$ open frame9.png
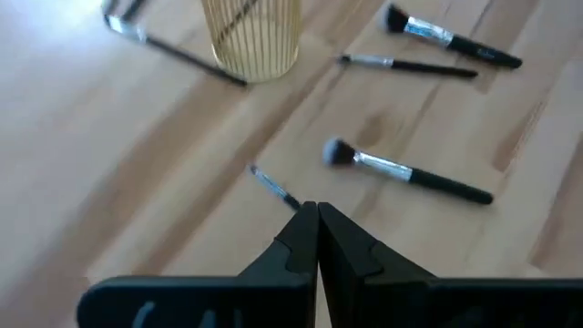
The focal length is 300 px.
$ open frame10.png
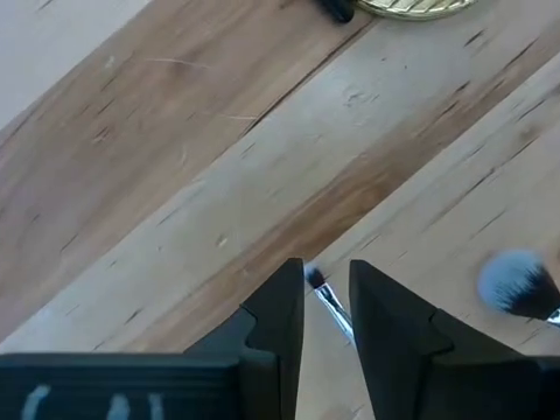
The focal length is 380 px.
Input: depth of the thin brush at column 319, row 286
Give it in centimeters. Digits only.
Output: 12.1
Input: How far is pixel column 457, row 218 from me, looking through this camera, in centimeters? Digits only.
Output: 12.1
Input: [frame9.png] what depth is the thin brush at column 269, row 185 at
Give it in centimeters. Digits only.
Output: 23.2
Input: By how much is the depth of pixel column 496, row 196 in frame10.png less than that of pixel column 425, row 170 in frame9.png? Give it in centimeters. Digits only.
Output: 12.2
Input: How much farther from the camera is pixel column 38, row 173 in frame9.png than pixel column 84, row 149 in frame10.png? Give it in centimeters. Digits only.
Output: 11.9
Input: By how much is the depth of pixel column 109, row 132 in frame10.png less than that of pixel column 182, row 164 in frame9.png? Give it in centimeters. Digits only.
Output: 12.7
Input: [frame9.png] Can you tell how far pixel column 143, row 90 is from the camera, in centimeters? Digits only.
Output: 25.3
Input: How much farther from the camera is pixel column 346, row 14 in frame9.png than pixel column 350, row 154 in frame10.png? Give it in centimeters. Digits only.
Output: 17.6
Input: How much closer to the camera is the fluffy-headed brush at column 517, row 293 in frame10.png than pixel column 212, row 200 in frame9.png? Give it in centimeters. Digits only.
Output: 11.0
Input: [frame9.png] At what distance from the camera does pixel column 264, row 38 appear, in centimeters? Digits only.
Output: 22.0
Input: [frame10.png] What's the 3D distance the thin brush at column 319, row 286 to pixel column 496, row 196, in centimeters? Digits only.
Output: 6.5
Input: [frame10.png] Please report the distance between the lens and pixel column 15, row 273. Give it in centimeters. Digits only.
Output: 11.3
